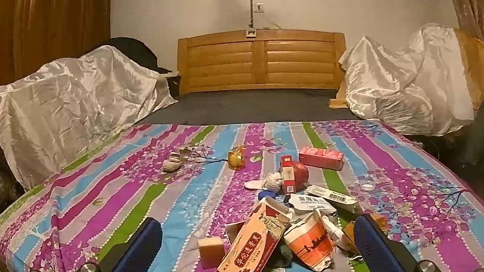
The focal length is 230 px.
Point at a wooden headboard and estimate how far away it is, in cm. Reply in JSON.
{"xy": [260, 61], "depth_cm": 187.6}
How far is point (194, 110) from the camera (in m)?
1.427
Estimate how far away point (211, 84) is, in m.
1.961
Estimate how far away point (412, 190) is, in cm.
49.4
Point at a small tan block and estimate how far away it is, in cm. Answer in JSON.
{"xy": [211, 247], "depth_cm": 32.9}
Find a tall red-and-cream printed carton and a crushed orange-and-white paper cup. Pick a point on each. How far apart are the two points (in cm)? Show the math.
Tall red-and-cream printed carton: at (254, 247), depth ≈ 31.6 cm
Crushed orange-and-white paper cup: at (311, 241), depth ≈ 34.8 cm
Difference across the image ≈ 9.2 cm
Depth difference = 34.8 − 31.6 = 3.2 cm
Total distance = √(difference across the image² + depth difference²) = √(9.2² + 3.2²) = 9.7 cm
